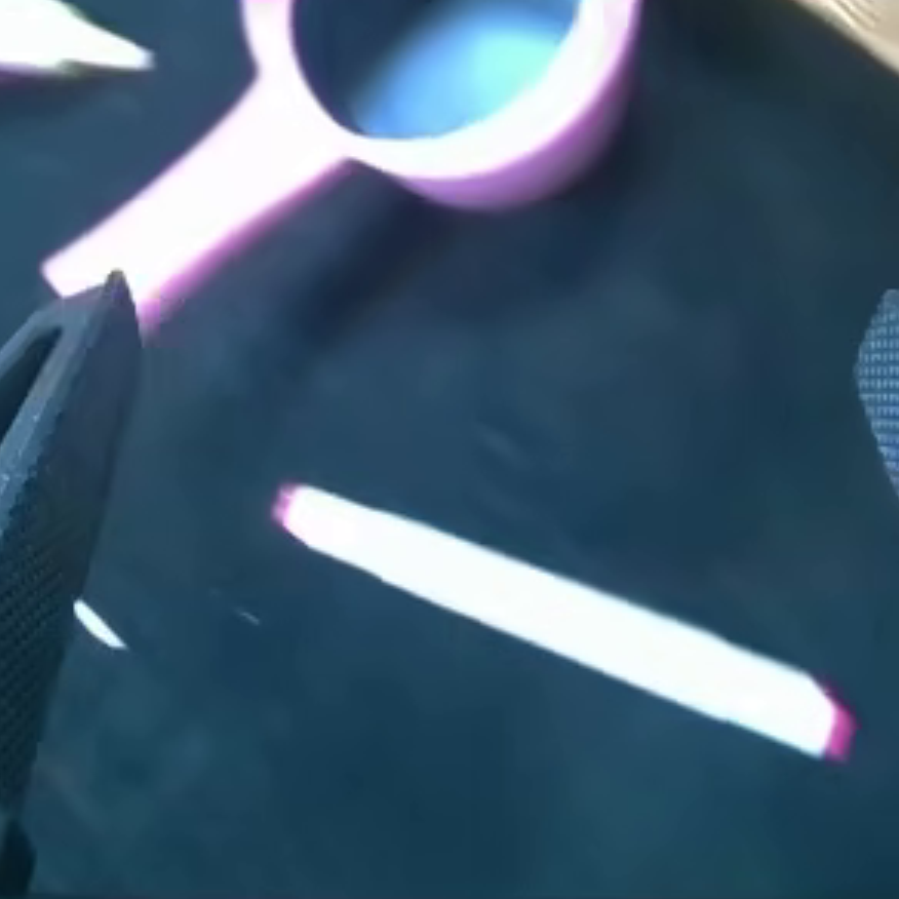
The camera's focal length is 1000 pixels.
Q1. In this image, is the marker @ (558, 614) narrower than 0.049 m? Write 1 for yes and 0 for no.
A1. 1

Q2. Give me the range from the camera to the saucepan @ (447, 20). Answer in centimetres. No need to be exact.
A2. about 29 cm

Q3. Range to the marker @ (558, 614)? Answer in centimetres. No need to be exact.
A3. about 27 cm

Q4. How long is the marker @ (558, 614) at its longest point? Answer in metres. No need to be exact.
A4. about 0.17 m

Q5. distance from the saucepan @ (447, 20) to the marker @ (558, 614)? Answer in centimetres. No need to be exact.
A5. about 17 cm

